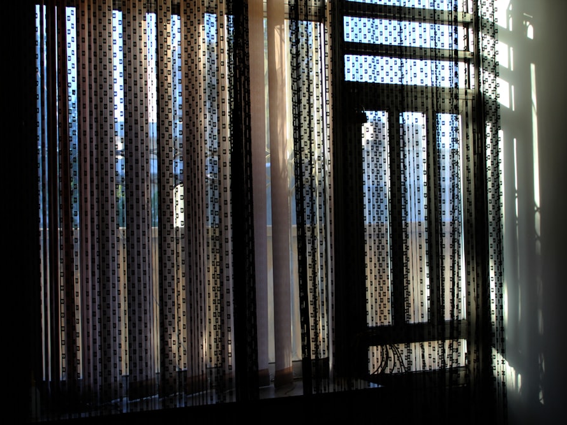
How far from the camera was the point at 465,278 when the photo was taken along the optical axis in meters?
2.36

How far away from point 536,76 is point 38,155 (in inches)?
90.3

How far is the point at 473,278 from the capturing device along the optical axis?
2.37 meters

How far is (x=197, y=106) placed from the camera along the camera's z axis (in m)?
2.02

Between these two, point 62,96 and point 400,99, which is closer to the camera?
point 62,96

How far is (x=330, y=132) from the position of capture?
7.13ft

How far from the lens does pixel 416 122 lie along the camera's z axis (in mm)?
2331

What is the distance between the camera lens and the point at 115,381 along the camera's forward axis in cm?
189

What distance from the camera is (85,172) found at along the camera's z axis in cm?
190

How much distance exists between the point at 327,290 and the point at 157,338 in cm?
75

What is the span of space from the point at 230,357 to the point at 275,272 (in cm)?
40

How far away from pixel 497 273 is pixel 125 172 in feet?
6.08

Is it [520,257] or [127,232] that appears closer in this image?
[127,232]

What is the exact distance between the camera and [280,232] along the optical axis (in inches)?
83.1

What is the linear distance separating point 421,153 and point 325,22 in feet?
2.52

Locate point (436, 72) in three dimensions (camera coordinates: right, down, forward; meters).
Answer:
(0.75, -0.69, 2.34)

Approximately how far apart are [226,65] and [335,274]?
1.03 meters

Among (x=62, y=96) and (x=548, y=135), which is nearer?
(x=62, y=96)

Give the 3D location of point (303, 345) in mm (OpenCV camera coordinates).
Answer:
(85, 574, 2058)

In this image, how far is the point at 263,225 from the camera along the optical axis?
2.09 m

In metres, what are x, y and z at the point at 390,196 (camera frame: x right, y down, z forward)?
(0.51, -0.08, 2.27)
